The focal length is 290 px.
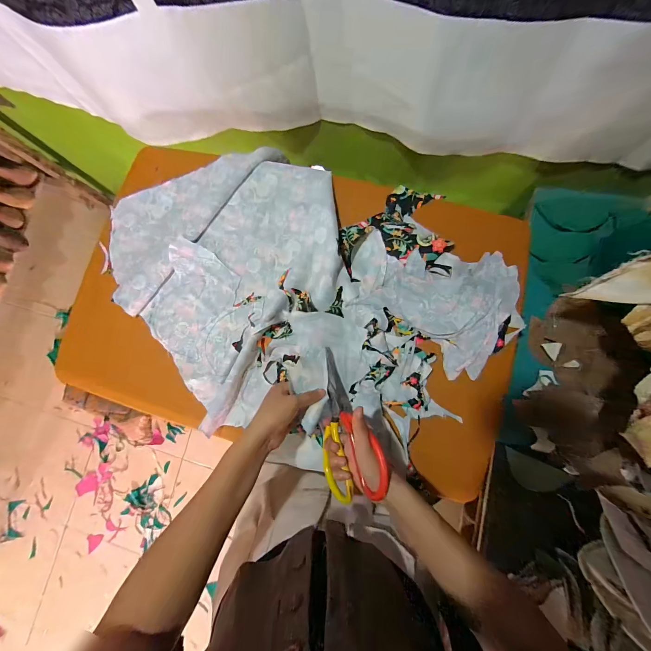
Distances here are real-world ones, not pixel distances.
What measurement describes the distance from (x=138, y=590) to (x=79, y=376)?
41.1 centimetres

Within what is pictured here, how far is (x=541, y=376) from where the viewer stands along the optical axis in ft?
1.76

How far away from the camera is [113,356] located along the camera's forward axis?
0.59 metres

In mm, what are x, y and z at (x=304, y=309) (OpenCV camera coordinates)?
(-35, -26, 478)

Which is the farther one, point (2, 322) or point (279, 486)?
point (2, 322)

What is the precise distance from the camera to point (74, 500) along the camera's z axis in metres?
1.19

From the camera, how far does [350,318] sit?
0.48 m

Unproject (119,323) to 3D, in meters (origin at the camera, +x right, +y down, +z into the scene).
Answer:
(-0.428, -0.004, 0.600)

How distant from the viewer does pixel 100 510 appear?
3.872 ft

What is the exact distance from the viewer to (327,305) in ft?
1.56

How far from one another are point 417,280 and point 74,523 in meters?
1.62

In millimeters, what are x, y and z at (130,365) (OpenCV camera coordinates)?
(-427, 88, 633)

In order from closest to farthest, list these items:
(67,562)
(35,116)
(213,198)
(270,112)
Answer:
(213,198) → (270,112) → (35,116) → (67,562)

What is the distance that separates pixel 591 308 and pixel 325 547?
0.58m

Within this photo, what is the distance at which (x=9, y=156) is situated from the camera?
1033mm

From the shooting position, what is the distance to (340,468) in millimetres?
398

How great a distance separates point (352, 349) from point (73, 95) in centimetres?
83.2

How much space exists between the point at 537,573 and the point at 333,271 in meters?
0.62

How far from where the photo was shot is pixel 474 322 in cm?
45.4

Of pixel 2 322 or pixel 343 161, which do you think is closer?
pixel 343 161

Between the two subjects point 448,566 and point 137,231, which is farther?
point 137,231

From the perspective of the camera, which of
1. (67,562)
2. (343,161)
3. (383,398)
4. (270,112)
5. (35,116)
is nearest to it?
(383,398)

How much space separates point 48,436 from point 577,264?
1.91m
